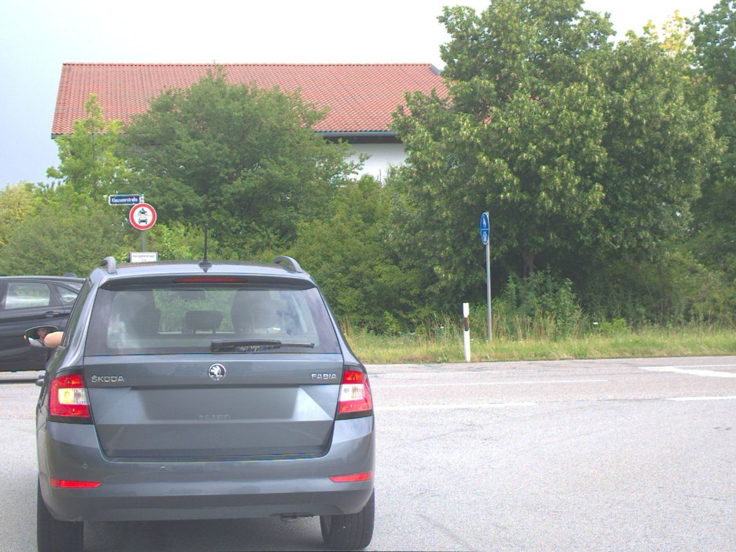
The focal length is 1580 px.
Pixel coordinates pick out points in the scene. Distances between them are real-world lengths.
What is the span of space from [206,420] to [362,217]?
3465 cm

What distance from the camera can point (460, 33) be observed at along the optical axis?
37.1m

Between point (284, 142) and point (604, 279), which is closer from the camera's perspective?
point (604, 279)

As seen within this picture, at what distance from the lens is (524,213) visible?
117 ft

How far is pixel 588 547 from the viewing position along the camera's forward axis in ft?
26.6

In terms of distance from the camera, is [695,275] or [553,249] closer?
[553,249]

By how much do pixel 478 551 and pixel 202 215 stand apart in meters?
34.3

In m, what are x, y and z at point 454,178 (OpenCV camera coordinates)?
(1.91, -2.15, 35.01)

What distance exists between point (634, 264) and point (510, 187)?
21.6 feet

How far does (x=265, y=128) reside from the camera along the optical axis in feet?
137

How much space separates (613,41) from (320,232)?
8.55 metres

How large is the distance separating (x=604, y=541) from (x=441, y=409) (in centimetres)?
712

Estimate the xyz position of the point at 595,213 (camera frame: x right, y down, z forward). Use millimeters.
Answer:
(5031, -1381, 34982)

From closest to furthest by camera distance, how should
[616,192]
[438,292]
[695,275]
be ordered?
[616,192] → [438,292] → [695,275]

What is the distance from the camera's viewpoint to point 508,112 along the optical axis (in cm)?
3444

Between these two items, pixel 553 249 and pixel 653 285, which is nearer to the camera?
pixel 553 249

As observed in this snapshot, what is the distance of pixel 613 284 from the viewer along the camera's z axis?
39.5 m

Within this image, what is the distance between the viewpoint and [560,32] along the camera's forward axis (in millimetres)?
36764

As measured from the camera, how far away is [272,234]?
4118 centimetres

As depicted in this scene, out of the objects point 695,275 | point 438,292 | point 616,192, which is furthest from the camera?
point 695,275

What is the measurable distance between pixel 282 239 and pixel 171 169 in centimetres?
369

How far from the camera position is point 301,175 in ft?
134

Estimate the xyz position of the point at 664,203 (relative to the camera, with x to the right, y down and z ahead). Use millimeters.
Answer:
(6751, -1651, 36064)
